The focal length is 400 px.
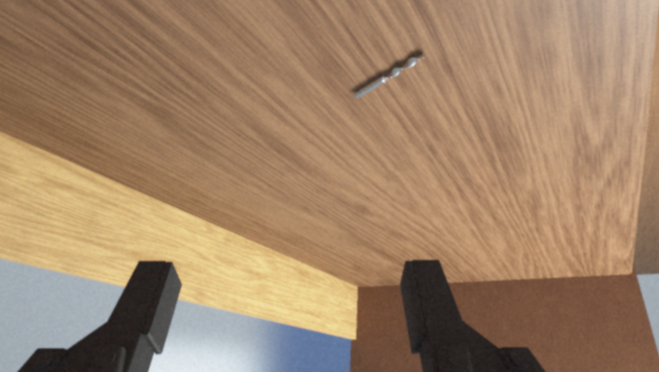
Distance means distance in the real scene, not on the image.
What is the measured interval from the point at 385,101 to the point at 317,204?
14.65 inches

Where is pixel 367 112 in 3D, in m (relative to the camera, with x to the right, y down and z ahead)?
(0.050, -0.098, 0.528)

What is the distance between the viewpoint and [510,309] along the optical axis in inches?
49.57

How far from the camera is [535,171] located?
644 mm

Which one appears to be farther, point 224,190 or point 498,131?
point 224,190

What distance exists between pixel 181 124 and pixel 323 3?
1.017ft

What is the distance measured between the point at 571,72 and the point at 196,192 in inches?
26.30

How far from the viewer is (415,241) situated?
3.316 ft

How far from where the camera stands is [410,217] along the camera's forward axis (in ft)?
2.82

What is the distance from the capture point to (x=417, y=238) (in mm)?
984

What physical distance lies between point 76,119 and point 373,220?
59.3 cm

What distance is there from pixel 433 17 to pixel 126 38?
0.33 m

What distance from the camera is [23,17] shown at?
0.41 metres

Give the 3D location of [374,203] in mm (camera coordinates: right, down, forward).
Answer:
(91, 34, 804)

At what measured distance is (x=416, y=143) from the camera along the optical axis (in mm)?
591

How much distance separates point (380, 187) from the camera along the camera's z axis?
73.5 centimetres

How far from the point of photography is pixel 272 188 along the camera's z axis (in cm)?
77.1

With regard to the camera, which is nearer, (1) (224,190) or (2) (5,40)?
(2) (5,40)

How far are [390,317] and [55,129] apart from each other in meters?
1.19

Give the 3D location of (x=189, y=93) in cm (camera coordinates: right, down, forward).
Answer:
(-18.2, -12.1, 51.3)
